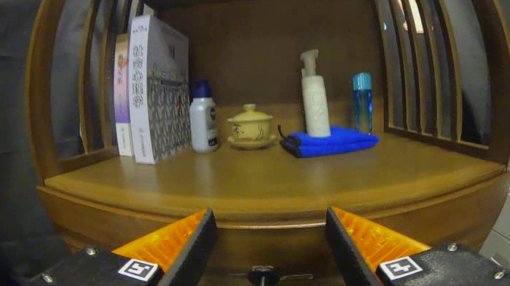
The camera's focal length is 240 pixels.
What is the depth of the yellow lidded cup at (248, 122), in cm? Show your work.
Actual size ≈ 6.7 cm
Edge pixels: (229, 122), (269, 122)
Size in the image = 269 − 229 = 40 px
Depth = focal length × actual size / size in the image = 240 × 6.7 / 40 = 40.2 cm
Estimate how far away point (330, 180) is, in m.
0.231
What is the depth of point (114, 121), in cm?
34.3
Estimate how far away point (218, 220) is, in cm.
15.8
